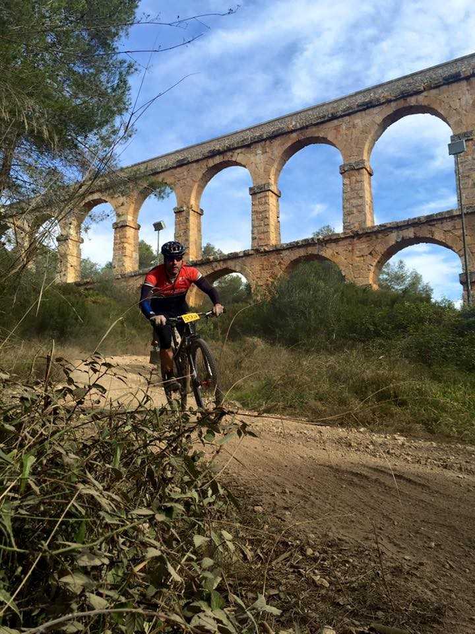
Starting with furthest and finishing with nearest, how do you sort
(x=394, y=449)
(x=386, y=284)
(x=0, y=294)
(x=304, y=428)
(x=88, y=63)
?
(x=386, y=284), (x=88, y=63), (x=304, y=428), (x=394, y=449), (x=0, y=294)

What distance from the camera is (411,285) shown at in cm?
2156

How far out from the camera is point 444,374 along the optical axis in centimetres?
645

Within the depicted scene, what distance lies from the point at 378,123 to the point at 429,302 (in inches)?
316

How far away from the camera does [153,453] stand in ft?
4.52

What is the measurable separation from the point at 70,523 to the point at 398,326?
31.3ft

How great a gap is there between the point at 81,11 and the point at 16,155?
7.00 ft

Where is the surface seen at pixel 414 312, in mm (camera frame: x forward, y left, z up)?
(10148, -3856, 108)

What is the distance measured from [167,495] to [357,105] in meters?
18.1

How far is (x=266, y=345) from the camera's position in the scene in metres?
9.12

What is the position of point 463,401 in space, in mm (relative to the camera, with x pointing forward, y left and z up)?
(4930, -2389, -896)

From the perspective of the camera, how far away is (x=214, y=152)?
1989cm

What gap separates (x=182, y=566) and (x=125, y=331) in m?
10.9

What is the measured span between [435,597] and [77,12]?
706 cm

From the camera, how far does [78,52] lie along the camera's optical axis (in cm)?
615

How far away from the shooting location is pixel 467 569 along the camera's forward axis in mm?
1800

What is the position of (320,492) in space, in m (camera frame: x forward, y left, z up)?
(2.56, -0.46, -0.96)

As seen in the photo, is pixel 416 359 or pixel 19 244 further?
pixel 416 359

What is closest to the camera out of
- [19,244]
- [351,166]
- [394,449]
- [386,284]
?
[19,244]

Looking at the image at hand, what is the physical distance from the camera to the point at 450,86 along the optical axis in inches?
602

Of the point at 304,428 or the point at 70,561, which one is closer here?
the point at 70,561

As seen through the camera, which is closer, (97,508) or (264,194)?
(97,508)

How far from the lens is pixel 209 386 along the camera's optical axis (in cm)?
434
